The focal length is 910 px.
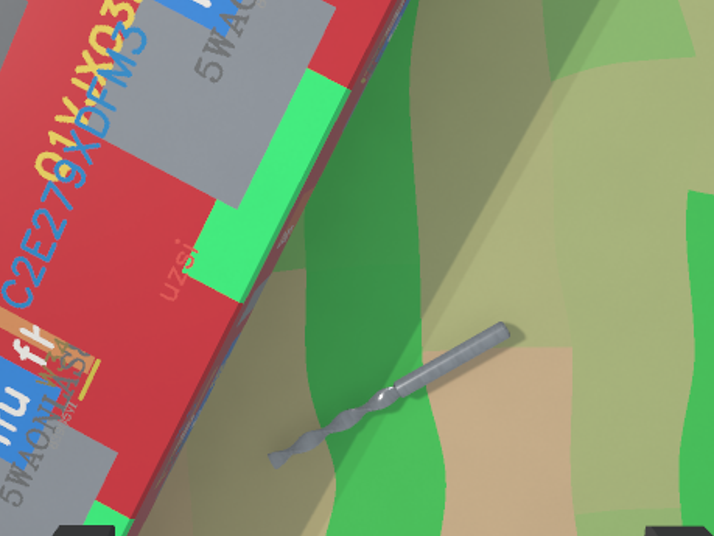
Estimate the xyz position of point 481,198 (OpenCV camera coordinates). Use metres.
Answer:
(0.025, -0.014, 0.185)

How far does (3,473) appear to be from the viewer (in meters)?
0.172

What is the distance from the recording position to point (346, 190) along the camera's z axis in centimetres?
18.7

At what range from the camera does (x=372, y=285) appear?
190mm

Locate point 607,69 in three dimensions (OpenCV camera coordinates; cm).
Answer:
(4.8, -3.8, 17.9)

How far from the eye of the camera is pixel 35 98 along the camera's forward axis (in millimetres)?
159

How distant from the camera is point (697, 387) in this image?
0.188 metres

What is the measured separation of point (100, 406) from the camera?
0.552ft

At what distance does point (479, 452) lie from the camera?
7.65 inches

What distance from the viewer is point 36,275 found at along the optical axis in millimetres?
165

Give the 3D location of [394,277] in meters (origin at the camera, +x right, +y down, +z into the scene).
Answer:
(0.008, 0.002, 0.189)

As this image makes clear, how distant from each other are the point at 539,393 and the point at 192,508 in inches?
3.16

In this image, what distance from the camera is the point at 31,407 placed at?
0.169 m
